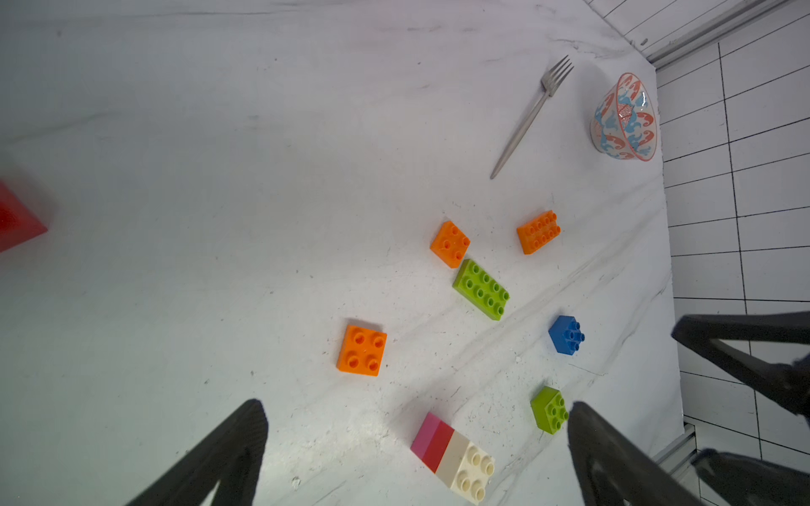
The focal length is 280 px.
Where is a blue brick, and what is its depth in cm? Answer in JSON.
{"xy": [566, 336], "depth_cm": 33.7}
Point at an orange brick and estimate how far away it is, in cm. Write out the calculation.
Position in the image: (364, 343)
Opposite edges: (342, 347), (382, 357)
Apparent span = sqrt((382 - 342)^2 + (357 - 347)^2) = 41 px
Actual span: about 3.2 cm
Distance from the camera = focal length * actual span / apparent span = 280 * 3.2 / 41 = 21.9 cm
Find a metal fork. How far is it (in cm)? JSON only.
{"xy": [558, 72], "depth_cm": 39.6}
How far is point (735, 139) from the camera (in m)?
0.531
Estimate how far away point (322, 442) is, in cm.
20.6
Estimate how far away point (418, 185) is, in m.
0.267
